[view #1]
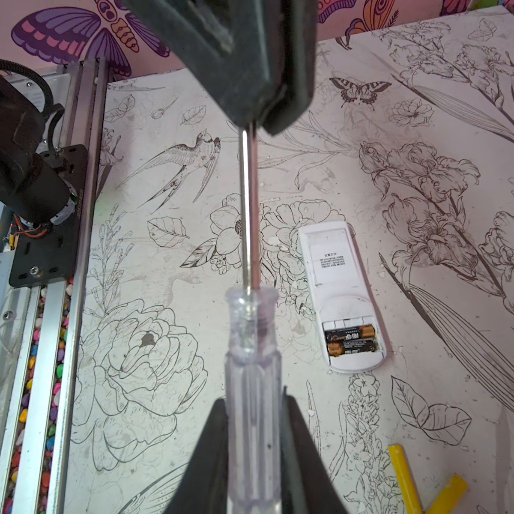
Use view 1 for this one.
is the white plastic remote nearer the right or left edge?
right
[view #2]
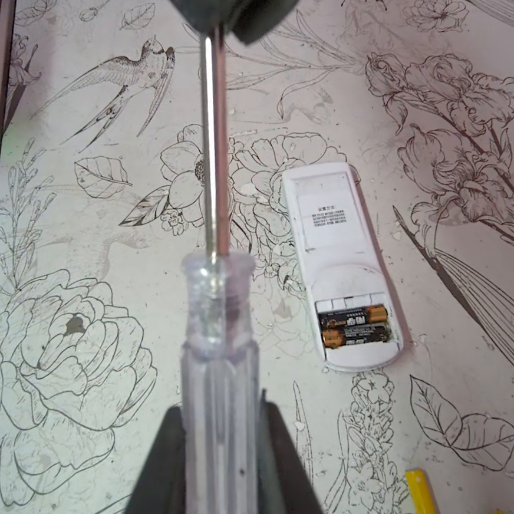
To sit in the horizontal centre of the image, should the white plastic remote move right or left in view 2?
left
